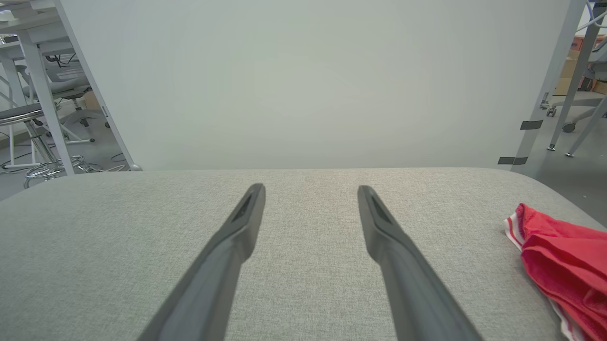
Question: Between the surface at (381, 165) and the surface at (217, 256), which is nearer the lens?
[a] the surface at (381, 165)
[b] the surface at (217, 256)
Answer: [b]

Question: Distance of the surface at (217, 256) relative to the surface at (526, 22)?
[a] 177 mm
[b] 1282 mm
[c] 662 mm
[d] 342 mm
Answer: [c]

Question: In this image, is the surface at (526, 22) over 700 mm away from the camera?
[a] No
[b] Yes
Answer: [a]

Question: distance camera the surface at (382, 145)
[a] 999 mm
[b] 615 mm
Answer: [b]

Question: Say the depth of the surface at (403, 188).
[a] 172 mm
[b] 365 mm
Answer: [b]

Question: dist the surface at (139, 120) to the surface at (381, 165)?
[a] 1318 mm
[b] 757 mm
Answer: [b]

